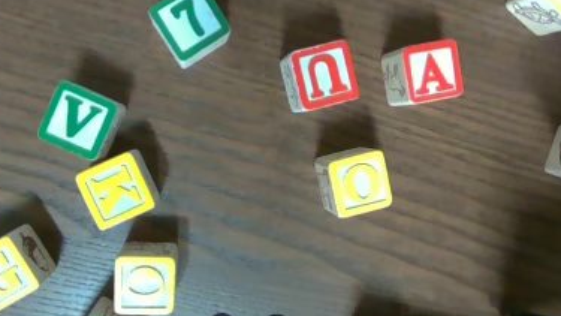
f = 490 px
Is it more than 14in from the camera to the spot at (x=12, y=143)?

no

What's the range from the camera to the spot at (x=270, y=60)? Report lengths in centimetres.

approx. 27cm

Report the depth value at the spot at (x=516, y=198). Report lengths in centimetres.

approx. 30cm

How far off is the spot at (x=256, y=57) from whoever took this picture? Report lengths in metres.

approx. 0.27m

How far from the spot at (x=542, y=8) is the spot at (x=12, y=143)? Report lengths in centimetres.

approx. 29cm

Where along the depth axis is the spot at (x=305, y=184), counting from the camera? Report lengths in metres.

approx. 0.28m

